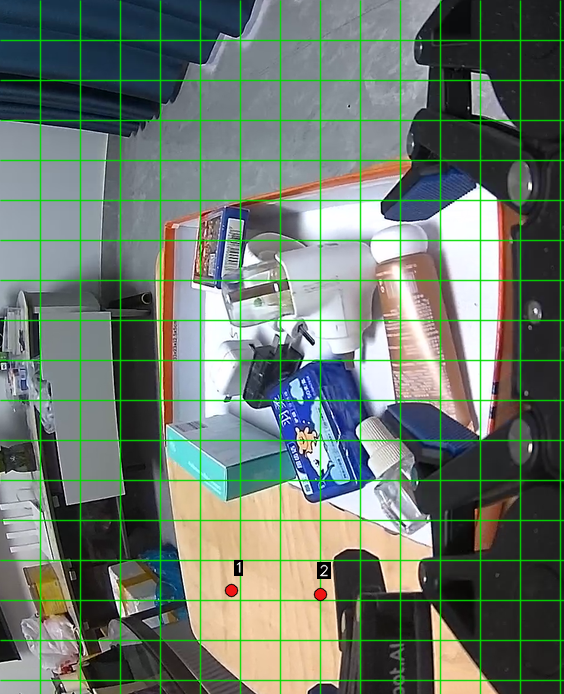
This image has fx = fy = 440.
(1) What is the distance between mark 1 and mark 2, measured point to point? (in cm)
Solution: It's about 16.8 centimeters.
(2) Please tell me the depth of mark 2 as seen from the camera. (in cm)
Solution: It's about 34.8 centimeters away.
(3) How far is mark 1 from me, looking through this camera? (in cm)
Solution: Approximately 46.9 centimeters.
